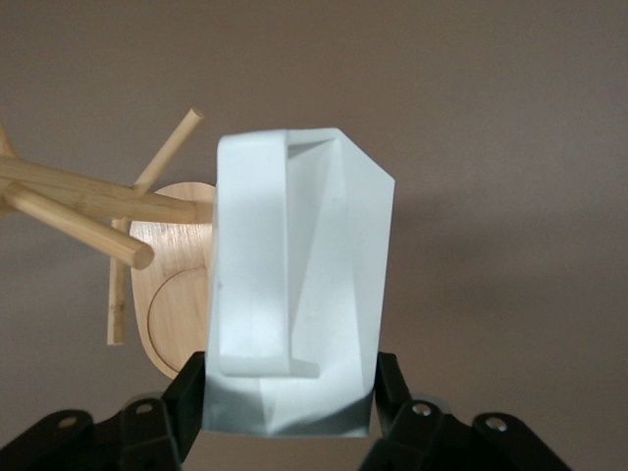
The distance from the camera to the point at <198, 80> is 16.1 inches.
In camera coordinates, the point at <56, 91> has a depth of 16.1 inches.
The point at <510, 428> lies at roughly 4.0 inches from the camera.
Along the camera's viewing axis, the point at <318, 23> is 16.1 inches out.
The image puts the point at <324, 40> at a depth of 16.1 inches.
